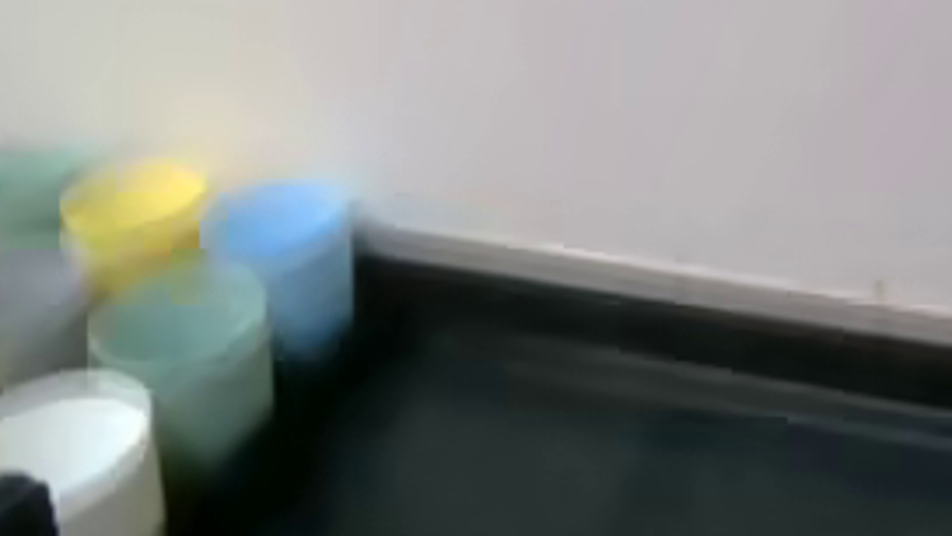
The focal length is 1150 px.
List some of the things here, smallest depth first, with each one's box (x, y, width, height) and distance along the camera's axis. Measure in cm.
1. green cup: [88, 259, 185, 231], 53.1 cm
2. blue cup: [203, 182, 151, 182], 60.0 cm
3. yellow cup: [63, 158, 151, 136], 61.2 cm

